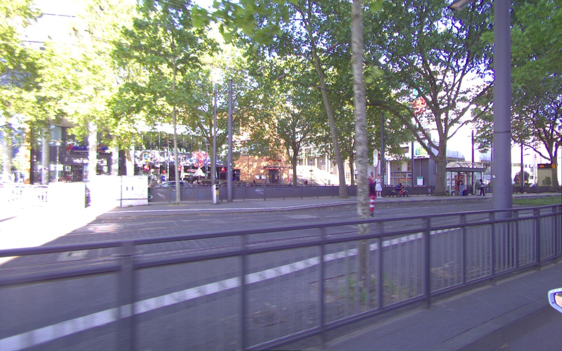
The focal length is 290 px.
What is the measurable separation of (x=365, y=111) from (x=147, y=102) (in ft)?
43.4

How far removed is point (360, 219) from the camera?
341 cm

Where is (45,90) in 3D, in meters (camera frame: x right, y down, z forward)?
(-18.46, -6.53, 22.41)

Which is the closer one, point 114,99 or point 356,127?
point 356,127

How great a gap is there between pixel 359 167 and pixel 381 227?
599 centimetres

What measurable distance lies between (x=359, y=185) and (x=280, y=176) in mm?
58401

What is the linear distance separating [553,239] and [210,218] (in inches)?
368

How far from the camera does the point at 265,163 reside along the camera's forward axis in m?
60.7

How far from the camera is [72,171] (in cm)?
4624

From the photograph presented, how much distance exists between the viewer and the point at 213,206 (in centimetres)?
1331

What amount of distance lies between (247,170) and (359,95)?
58.1m

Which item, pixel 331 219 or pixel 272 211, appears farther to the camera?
pixel 272 211

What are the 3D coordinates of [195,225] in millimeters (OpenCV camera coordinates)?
(-2665, 1402, 8750)

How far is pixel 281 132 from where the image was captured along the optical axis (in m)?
34.9

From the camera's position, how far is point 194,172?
56.3 metres

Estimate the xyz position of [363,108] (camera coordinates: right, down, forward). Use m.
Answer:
(0.96, -0.79, 3.43)

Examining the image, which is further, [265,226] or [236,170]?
[236,170]

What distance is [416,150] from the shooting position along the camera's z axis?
206 feet

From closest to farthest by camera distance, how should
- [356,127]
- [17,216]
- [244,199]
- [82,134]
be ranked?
1. [356,127]
2. [17,216]
3. [244,199]
4. [82,134]

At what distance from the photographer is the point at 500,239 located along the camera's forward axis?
182 inches

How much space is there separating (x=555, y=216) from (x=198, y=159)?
194 feet

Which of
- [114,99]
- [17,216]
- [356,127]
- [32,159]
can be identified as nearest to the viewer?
[356,127]

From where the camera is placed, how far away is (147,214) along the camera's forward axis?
1101 centimetres
